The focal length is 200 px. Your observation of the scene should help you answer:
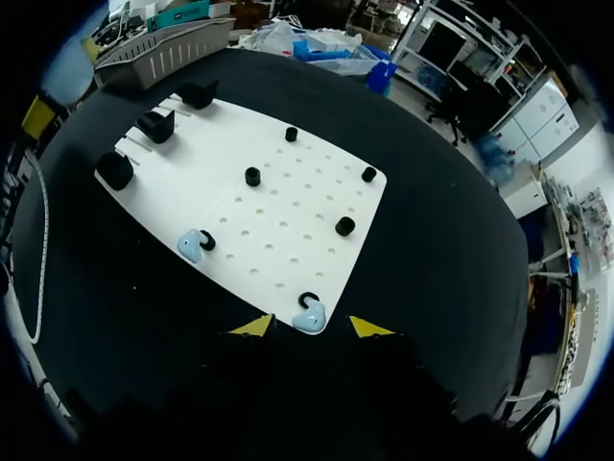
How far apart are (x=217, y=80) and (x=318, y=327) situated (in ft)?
0.794

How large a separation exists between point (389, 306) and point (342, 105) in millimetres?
248

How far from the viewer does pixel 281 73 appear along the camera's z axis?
23.4 centimetres

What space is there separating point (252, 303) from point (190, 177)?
11.5 cm

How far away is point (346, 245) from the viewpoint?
0.495 feet

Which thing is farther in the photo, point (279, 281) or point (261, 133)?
point (261, 133)

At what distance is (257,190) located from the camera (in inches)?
5.91

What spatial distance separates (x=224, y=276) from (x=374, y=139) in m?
0.214

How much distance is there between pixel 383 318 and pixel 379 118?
0.819 ft

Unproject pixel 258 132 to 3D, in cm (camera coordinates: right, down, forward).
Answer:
(-5.1, -10.5, 17.0)

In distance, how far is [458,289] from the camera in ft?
0.561

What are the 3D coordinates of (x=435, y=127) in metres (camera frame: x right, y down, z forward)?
(1.383, -1.274, 1.691)

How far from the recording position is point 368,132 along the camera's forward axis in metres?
0.214

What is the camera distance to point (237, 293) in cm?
12.5

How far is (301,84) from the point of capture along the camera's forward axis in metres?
0.229

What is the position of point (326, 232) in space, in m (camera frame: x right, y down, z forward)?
(0.011, -0.006, 0.151)

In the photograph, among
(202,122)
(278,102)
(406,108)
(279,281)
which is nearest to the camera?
(279,281)

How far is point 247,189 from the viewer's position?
149 mm

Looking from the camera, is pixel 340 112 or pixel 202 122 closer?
pixel 202 122

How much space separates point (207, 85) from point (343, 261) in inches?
8.60

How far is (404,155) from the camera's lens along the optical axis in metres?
0.215

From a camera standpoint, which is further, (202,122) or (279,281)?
(202,122)

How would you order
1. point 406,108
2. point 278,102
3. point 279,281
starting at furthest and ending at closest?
point 406,108 → point 278,102 → point 279,281
